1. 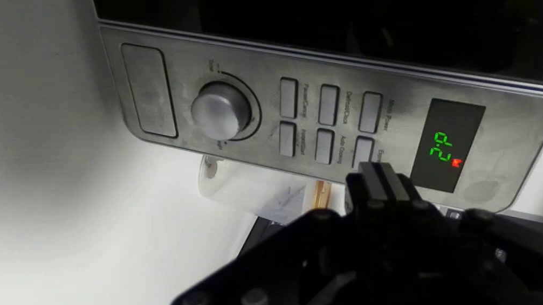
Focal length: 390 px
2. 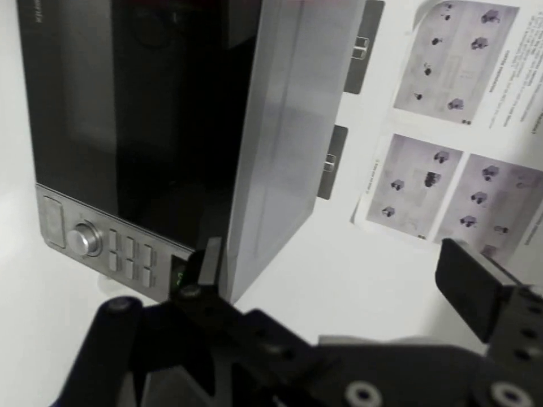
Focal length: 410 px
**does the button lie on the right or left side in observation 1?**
Right.

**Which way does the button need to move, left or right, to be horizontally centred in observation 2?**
Right.

